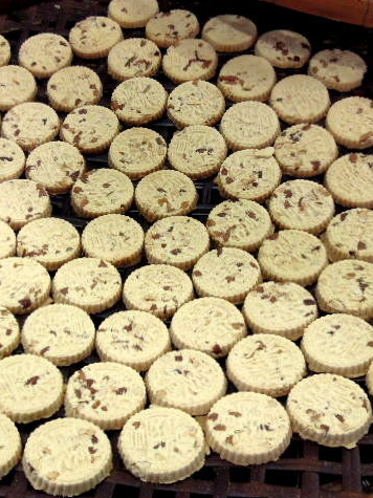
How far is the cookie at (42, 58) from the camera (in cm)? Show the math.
Endpoints: (17, 56), (73, 56)
Actual size ~ 6.3 cm
Size in the image = 73 - 17 = 56 px
Focal length ~ 740 px
Distance from the camera = focal length * actual size / size in the image = 740 * 6.3 / 56 = 83.2 cm
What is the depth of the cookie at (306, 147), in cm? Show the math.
Endpoints: (274, 152), (339, 152)
Actual size ~ 5.7 cm
Size in the image = 339 - 274 = 65 px
Distance from the camera = focal length * actual size / size in the image = 740 * 5.7 / 65 = 64.9 cm
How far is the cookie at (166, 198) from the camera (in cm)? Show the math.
Endpoints: (134, 195), (198, 195)
Actual size ~ 5.8 cm
Size in the image = 198 - 134 = 64 px
Distance from the camera = focal length * actual size / size in the image = 740 * 5.8 / 64 = 67.1 cm
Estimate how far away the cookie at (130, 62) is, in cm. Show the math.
Endpoints: (106, 59), (161, 59)
Actual size ~ 5.7 cm
Size in the image = 161 - 106 = 55 px
Distance from the camera = focal length * actual size / size in the image = 740 * 5.7 / 55 = 76.7 cm
